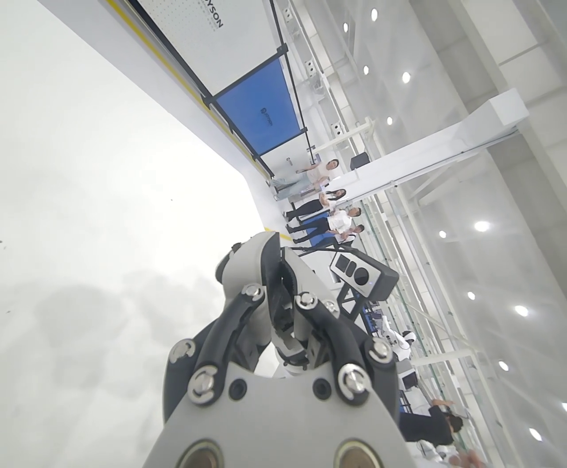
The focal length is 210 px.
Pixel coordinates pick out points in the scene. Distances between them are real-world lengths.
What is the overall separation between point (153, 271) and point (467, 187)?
12.270 feet

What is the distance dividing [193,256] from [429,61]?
372.6cm

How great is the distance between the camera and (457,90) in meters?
2.25

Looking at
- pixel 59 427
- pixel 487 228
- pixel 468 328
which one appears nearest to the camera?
pixel 59 427

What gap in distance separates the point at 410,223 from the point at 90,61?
4.80m

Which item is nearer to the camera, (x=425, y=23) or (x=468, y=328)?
(x=425, y=23)

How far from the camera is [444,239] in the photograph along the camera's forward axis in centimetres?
346.3

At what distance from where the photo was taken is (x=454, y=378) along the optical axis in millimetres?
3859

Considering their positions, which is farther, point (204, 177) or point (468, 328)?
point (468, 328)

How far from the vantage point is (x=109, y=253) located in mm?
213

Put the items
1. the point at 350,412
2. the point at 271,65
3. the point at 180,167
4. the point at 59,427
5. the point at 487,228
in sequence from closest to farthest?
the point at 350,412 < the point at 59,427 < the point at 180,167 < the point at 271,65 < the point at 487,228

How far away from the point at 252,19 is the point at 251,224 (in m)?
1.91

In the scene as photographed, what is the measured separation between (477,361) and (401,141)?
4048mm

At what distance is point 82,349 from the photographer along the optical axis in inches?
6.32

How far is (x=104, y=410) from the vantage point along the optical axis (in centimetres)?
15.7

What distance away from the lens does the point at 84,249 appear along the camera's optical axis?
191mm

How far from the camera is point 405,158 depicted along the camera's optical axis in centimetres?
246.8

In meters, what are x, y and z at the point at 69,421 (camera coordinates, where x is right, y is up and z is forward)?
(-0.147, -0.127, 0.133)

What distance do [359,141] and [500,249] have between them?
2978mm

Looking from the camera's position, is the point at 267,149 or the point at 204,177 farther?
the point at 267,149

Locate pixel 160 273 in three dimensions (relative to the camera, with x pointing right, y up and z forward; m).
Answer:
(-0.149, -0.039, 0.268)

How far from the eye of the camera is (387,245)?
14.942 ft

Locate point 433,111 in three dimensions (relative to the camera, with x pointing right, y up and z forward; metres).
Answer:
(2.132, 1.779, 2.674)
